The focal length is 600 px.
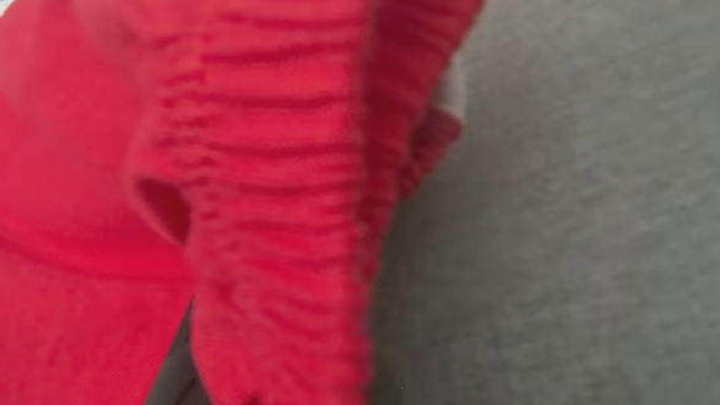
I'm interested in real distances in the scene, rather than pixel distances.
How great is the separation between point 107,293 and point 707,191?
0.109 meters

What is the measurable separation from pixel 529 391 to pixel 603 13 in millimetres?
62

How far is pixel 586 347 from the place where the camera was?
0.087 m

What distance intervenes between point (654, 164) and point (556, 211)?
1.5 centimetres

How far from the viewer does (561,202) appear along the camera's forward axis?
96 millimetres

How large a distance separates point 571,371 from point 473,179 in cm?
3.3

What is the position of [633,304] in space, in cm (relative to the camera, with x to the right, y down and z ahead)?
(3.5, 1.3, 8.6)

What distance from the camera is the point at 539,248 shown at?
0.311 feet

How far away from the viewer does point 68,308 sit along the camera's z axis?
0.414 feet

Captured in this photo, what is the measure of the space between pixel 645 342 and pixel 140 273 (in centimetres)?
9.1

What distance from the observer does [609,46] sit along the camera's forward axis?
102 millimetres

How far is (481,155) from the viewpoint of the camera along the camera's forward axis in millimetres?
105

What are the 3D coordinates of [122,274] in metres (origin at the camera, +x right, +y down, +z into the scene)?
(-0.051, 0.016, 0.126)

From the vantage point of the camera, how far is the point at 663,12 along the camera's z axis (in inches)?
3.91

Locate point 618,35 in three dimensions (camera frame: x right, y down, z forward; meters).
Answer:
(0.041, -0.027, 0.101)

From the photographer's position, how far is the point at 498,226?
3.91 inches

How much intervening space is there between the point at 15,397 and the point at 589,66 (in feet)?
0.417

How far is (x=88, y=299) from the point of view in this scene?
0.126 m
